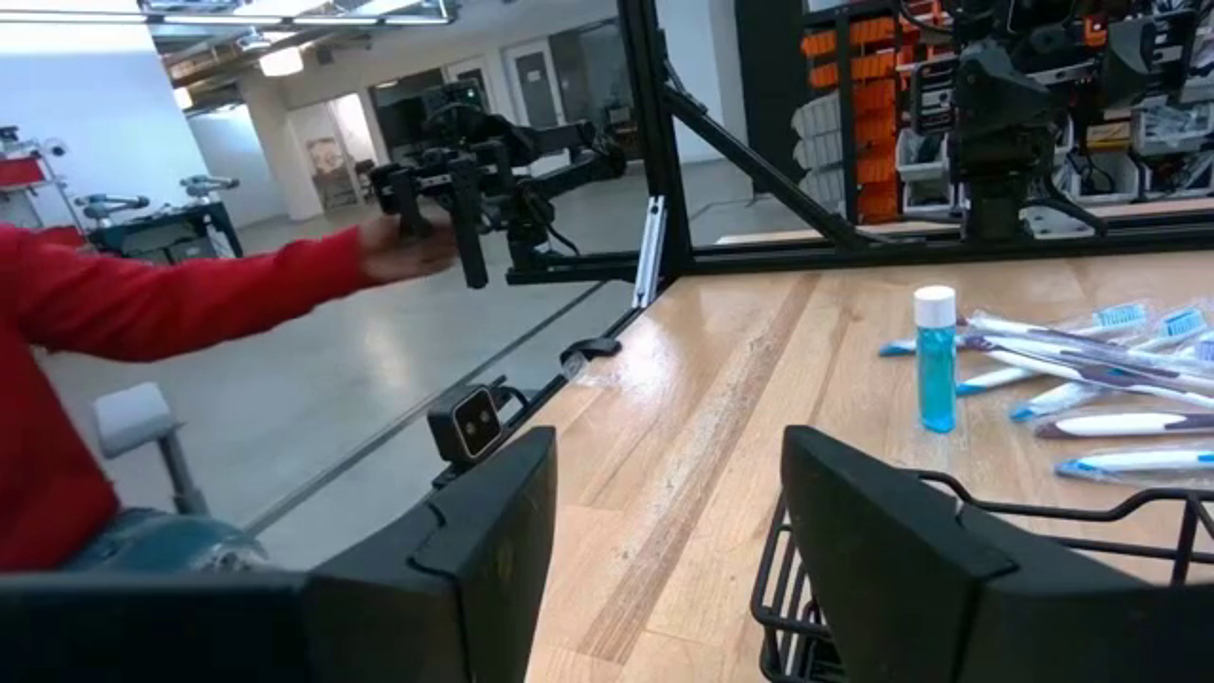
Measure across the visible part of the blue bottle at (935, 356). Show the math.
Real size ≈ 9.3 cm
Edges: (935, 287), (935, 431)
Size in pixels = 431 − 287 = 144 px
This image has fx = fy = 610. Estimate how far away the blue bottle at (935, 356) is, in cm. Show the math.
Distance from the camera = focal length × real size / size in pixels = 610 × 9.3 / 144 = 39.4 cm
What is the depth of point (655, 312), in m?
0.704
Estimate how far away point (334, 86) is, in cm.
484.9
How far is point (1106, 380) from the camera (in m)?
0.383
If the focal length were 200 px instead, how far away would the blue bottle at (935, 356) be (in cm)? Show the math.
Distance from the camera = focal length × real size / size in pixels = 200 × 9.3 / 144 = 12.9 cm
